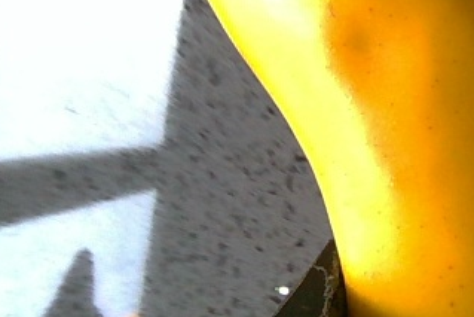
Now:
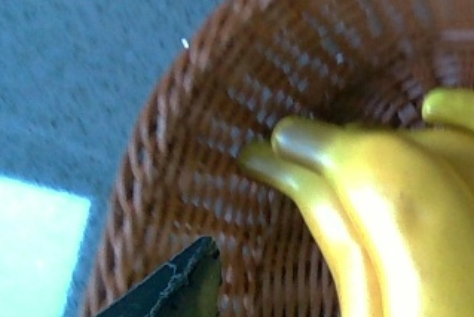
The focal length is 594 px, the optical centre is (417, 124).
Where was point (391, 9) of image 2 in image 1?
out of view
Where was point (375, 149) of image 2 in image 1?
moved
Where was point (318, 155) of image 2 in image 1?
moved
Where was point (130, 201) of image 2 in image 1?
out of view
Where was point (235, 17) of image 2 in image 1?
out of view
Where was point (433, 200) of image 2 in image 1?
moved
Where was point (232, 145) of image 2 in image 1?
out of view
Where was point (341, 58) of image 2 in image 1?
out of view
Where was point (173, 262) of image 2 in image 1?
on the gripper
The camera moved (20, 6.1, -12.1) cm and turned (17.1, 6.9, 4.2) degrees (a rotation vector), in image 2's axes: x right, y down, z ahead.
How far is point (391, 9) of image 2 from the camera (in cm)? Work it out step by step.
Match in image 1: out of view, so can't triangulate
Depth by eye ≈ 24.6 cm
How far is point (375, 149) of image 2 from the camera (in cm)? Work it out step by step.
Match in image 1: it moved, so can't triangulate
Depth by eye ≈ 18.6 cm
